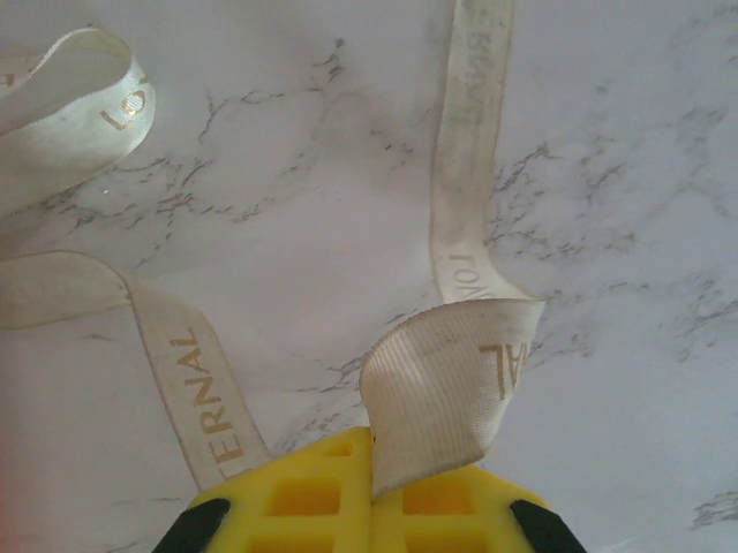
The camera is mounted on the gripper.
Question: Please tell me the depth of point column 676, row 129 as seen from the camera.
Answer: 0.195m

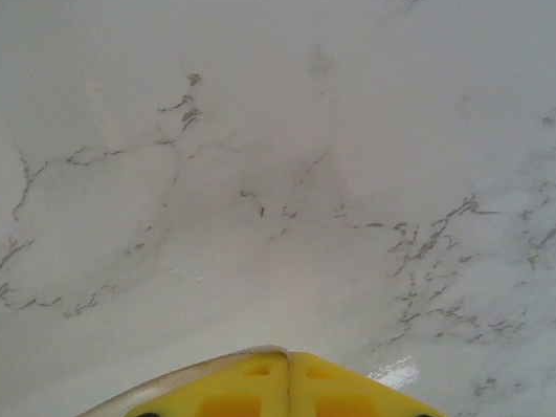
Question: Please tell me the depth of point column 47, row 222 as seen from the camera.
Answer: 0.120m

